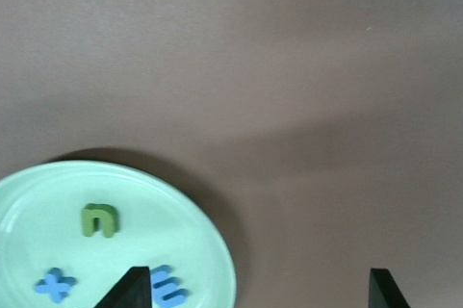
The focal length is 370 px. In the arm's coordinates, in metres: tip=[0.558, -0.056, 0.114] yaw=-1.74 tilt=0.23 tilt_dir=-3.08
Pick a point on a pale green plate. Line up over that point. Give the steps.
Pale green plate: at (11, 203)
Going straight down, the gripper lands at: (260, 181)
Error right in the image ~ -0.178 m
Error up in the image ~ -0.007 m
Image right, in the arm's axes = (cos(yaw), sin(yaw)) = (cos(-1.74), sin(-1.74)) = (-0.168, -0.986)
Image up, in the arm's axes = (-sin(yaw), cos(yaw)) = (0.986, -0.168)
Move = error right * image right + error up * image up = -0.178 * (-0.168, -0.986) + (-0.007) * (0.986, -0.168) = (0.023, 0.177) m
Target = tip + move = (0.558, -0.056) + (0.023, 0.177) = (0.581, 0.121) m
Length of the move = sqrt(0.023**2 + 0.177**2) = 0.178 m
Lined up before moving (within 0.02 m)? 0.178 >= 0.02, so no
